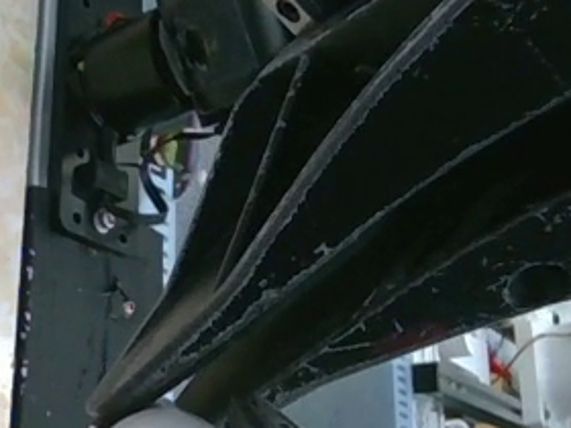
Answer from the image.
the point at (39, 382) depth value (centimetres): 44
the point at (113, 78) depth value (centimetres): 50
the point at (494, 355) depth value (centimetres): 109
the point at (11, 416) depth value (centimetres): 43
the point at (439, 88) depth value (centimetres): 13
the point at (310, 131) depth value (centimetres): 17
